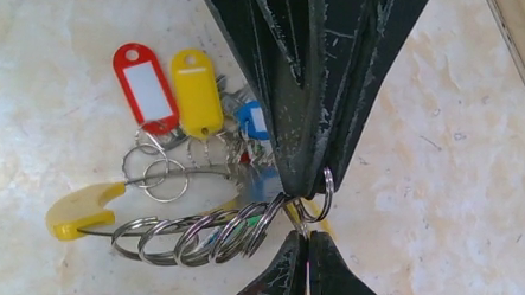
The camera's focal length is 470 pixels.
In image terms, the vertical direction the yellow-tagged key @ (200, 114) must move to reach the red tag is up.
For it to be horizontally centred in the picture, the red tag would have to travel to the right.
